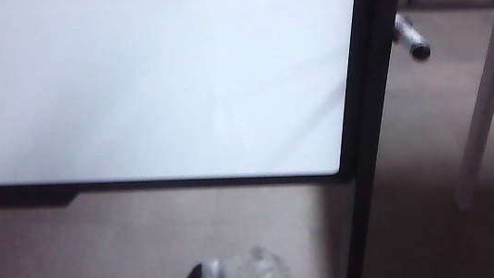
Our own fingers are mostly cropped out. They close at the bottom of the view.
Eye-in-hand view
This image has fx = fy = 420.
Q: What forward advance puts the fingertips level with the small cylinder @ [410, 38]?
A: 32.9 cm or so.
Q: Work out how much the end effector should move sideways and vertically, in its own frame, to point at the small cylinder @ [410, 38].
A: The gripper should go 16.1 cm to the right and 7.9 cm down.
